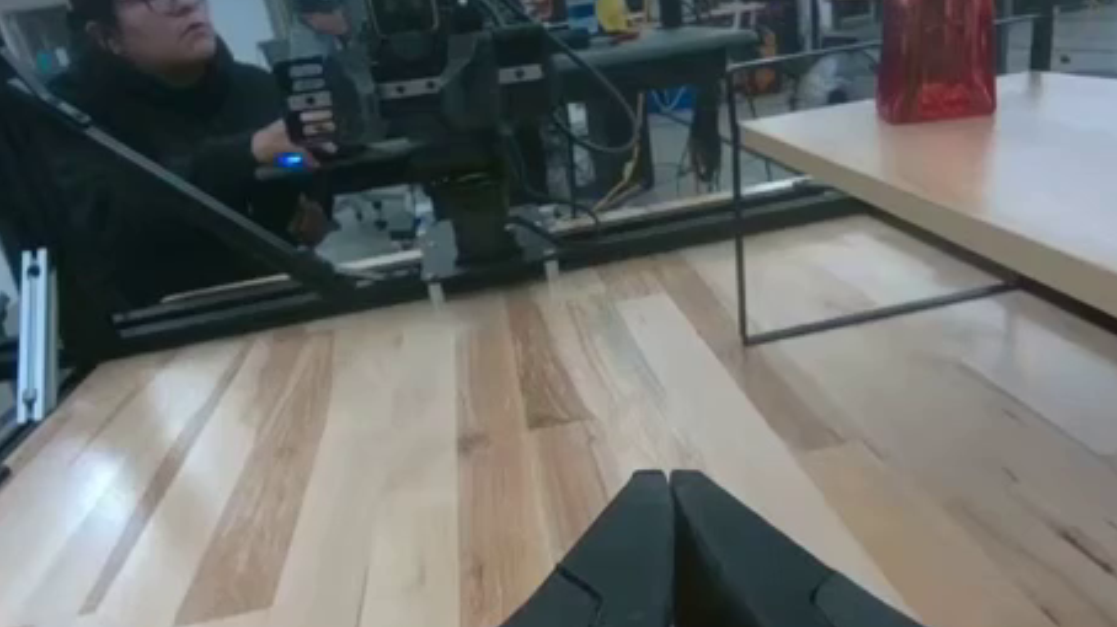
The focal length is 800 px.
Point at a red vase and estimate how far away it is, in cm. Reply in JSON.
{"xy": [936, 67], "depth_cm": 41.1}
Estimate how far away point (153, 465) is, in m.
0.513
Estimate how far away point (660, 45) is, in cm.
125.4
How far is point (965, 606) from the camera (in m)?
0.306
